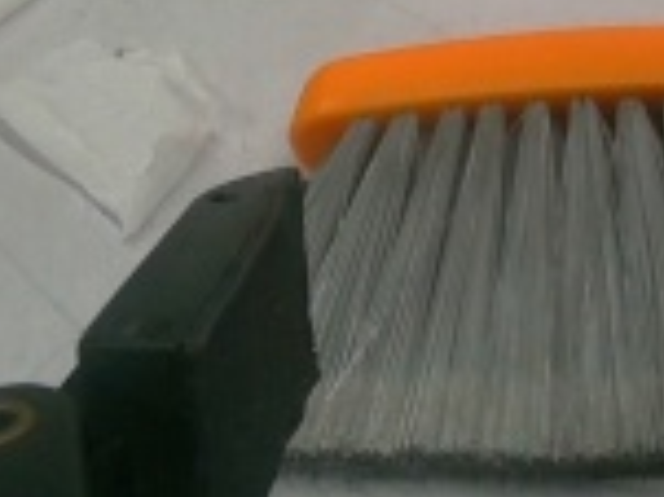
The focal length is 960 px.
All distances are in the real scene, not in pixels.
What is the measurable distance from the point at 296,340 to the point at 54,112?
0.13 meters

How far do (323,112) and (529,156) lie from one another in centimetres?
4.0

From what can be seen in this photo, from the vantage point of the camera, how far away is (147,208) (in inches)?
7.42

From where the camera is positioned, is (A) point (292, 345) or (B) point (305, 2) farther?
(B) point (305, 2)

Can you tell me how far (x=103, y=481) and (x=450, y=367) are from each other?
80 mm

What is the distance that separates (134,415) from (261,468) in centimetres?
1.7

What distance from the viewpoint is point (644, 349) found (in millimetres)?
139

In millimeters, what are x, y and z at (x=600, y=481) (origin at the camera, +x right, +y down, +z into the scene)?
(41, 36, 145)

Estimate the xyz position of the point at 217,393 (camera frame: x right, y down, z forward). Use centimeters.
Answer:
(-0.8, 1.1, 7.6)

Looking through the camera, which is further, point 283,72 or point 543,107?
point 283,72

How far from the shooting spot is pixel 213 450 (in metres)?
0.07

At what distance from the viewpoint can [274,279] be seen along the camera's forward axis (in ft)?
0.30

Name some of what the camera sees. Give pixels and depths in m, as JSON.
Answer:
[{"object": "grey bristles", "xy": [573, 296], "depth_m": 0.146}]

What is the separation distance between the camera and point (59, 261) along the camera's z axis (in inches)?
7.37

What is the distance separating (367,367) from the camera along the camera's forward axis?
0.492ft

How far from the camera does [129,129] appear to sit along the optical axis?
19.9cm

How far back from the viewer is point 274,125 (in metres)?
0.19

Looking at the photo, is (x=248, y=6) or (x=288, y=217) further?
(x=248, y=6)
